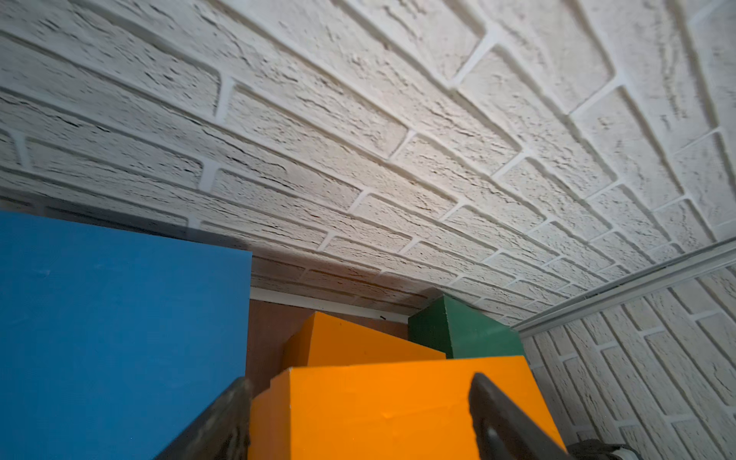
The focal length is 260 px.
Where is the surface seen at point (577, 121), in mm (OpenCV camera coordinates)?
(231, -115, 278)

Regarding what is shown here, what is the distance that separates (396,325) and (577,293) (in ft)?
1.61

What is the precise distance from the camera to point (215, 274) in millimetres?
301

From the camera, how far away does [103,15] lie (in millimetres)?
181

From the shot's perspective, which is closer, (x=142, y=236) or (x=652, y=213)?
(x=142, y=236)

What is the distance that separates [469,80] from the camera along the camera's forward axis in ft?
0.78

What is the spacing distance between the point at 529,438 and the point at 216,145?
0.30 m

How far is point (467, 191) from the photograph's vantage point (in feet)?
1.15

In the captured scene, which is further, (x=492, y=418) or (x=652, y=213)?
(x=652, y=213)

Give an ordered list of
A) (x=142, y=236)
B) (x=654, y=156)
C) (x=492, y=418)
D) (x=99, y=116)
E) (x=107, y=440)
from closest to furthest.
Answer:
(x=492, y=418)
(x=107, y=440)
(x=99, y=116)
(x=142, y=236)
(x=654, y=156)

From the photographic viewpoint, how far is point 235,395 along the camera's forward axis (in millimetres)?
82

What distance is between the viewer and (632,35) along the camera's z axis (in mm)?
218

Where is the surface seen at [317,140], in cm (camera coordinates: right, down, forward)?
(-4.8, -9.3, 27.0)

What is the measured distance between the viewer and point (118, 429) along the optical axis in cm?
20.3

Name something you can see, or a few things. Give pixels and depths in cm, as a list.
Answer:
- blue shoebox [120,339]: 23.0 cm

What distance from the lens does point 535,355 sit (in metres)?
0.75

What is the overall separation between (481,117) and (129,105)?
1.078 ft

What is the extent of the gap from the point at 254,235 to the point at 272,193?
8.4 cm
